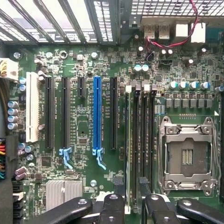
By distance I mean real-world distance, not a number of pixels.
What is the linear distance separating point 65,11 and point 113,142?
151 millimetres

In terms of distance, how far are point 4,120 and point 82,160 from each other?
4.48 inches

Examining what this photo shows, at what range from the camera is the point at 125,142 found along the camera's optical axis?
0.769ft

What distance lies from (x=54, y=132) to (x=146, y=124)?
0.119 m

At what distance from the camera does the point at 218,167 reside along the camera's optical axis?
227 mm

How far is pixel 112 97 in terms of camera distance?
23.2 cm

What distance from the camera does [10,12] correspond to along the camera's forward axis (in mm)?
167

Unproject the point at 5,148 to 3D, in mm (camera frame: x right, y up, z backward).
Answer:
(-124, -44, -219)

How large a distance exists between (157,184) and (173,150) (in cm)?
4.9

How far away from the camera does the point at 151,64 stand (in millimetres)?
236

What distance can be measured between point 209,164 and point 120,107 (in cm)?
13.7

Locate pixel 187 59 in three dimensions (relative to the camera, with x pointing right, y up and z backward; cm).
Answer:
(9.7, 6.7, -23.1)

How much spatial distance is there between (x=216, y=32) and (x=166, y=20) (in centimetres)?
7.3

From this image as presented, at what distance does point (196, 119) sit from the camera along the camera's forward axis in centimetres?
23.2

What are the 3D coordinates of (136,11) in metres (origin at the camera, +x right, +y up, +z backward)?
(0.026, 0.106, -0.193)

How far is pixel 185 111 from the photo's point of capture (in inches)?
9.17

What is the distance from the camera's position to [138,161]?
23.3cm

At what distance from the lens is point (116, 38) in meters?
0.217
